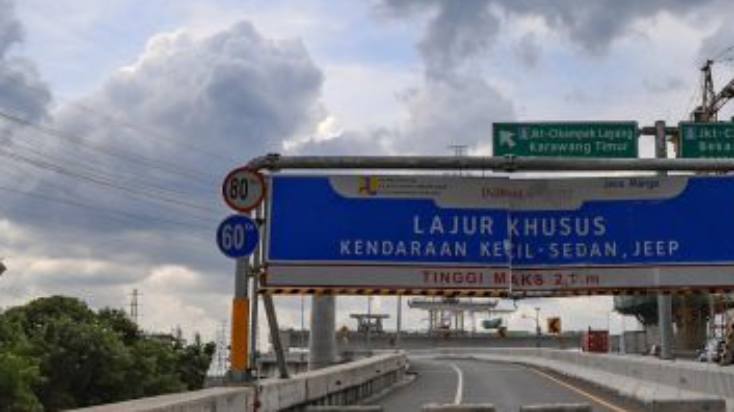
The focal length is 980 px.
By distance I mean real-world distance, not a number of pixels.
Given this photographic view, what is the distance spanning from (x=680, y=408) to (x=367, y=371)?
17301 millimetres

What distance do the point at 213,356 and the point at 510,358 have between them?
31118mm

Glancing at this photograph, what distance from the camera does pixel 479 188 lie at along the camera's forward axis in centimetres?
1586

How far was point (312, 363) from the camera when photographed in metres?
37.5

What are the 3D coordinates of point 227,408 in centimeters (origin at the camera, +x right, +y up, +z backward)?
(-177, -259, -1267)

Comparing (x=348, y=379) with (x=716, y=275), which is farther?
(x=348, y=379)

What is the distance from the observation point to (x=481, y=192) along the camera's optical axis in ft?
52.0

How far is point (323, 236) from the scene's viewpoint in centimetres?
1554

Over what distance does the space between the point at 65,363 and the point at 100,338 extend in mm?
1370

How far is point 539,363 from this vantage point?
5529 centimetres

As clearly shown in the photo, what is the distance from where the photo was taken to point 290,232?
15.5 m

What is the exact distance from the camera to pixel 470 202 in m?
15.8

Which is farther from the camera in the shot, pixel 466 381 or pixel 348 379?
pixel 466 381

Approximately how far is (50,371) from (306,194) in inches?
714

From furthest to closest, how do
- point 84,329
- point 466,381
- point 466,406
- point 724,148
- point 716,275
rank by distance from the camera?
point 466,381, point 84,329, point 724,148, point 716,275, point 466,406

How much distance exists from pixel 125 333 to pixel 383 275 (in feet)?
97.2

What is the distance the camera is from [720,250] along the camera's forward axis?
50.2ft

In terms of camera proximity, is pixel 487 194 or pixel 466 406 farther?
pixel 487 194

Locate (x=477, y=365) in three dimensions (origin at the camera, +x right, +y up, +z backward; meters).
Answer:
(7.73, -11.19, -68.29)

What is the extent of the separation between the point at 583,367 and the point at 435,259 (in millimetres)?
22258

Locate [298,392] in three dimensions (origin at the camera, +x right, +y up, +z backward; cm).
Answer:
(-121, -331, -1754)

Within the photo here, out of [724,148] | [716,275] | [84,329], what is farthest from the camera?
[84,329]

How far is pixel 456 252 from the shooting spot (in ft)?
51.2
